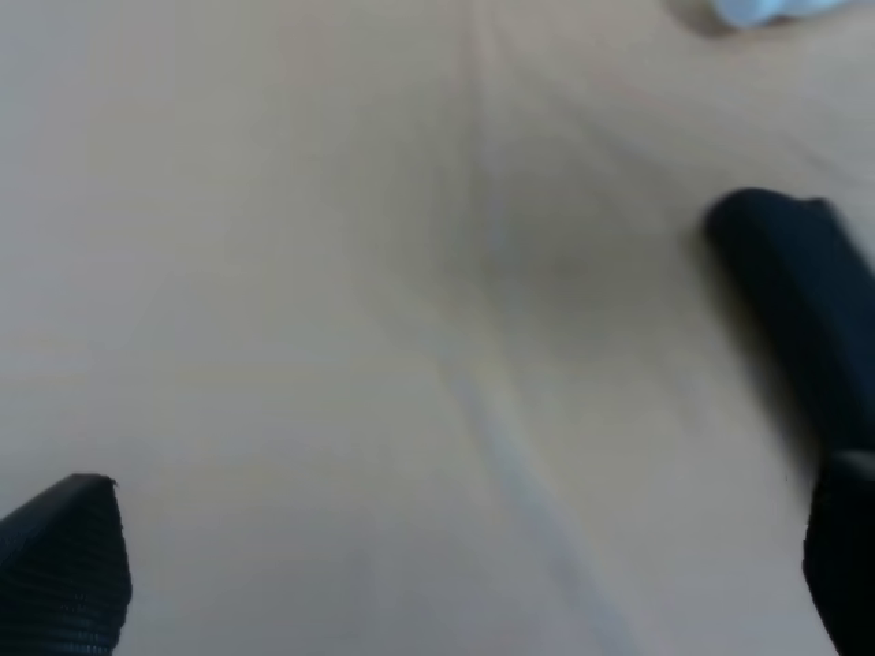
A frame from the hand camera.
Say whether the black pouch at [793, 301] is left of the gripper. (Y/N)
N
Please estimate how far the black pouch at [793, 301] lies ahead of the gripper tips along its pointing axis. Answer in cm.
The gripper's remaining advance to be level with the black pouch at [793, 301] is 27.3 centimetres.
